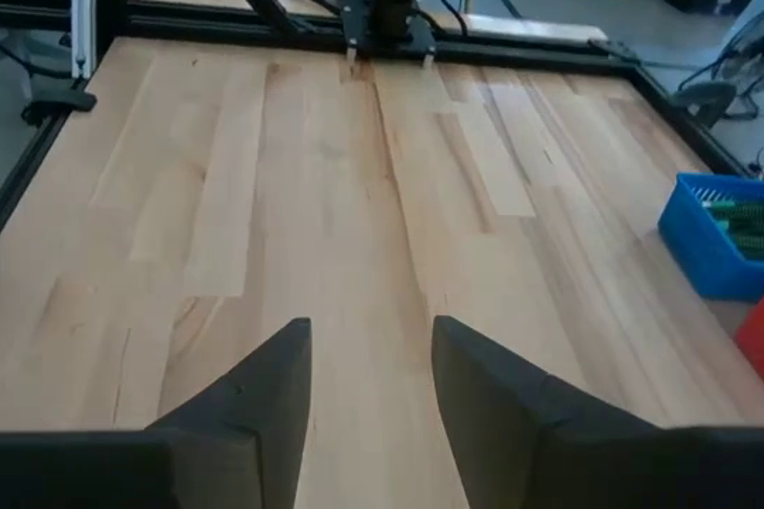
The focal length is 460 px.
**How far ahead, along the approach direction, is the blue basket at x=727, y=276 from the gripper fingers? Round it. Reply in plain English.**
In the gripper's forward direction, the gap from the tips to the blue basket at x=727, y=276 measures 10 in.

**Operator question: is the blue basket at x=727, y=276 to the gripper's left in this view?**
No

